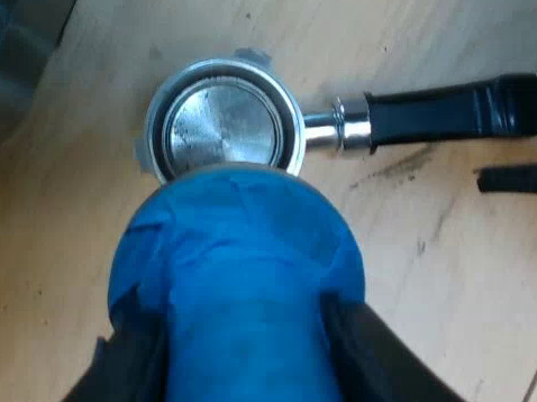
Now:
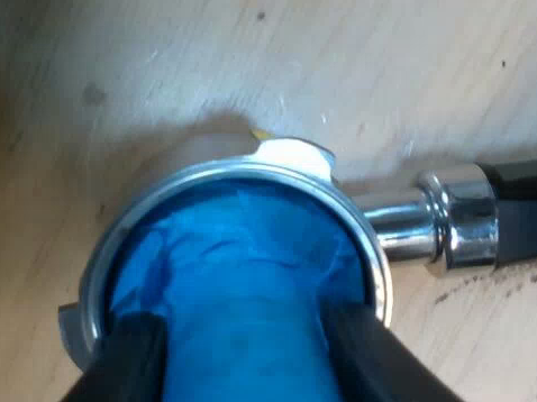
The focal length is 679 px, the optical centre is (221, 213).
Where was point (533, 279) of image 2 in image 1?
[409, 178]
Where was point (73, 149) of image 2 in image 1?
[142, 82]
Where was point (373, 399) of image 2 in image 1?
on the gripper
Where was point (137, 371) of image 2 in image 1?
on the gripper
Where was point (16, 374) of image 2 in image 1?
[102, 210]
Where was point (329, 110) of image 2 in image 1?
[285, 69]
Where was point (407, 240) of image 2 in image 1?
[322, 133]
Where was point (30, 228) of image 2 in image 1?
[116, 124]
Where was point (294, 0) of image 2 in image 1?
[266, 9]
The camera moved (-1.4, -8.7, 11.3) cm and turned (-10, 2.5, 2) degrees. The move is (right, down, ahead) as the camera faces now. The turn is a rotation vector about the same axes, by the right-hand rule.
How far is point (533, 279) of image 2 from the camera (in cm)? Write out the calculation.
Match in image 1: (409, 178)
Lens distortion: small
With the camera's turn undone = (409, 178) rotated by (10, -2.5, -2) degrees = (378, 52)
Disparity in y = 52 − 279 = -227 px
Pixels from centre = 52 − 213 = -161 px
Depth = (focal length × move down − pixels from centre × move ahead) / disparity = (679 × (-8.7) − (-161) × 11.3) / (-227) = (-5907.3 − (-1819.3)) / (-227) = -4088 / (-227) = 18.0 cm
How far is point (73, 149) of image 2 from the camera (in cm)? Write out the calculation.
Match in image 1: (142, 82)
Lens distortion: small
With the camera's turn undone = (142, 82) rotated by (10, -2.5, -2) degrees = (100, -44)
Disparity in y = -44 − 149 = -193 px
Pixels from centre = -44 − 213 = -257 px
Depth = (focal length × move down − pixels from centre × move ahead) / disparity = (679 × (-8.7) − (-257) × 11.3) / (-193) = (-5907.3 − (-2904.1)) / (-193) = -3003.2 / (-193) = 15.6 cm
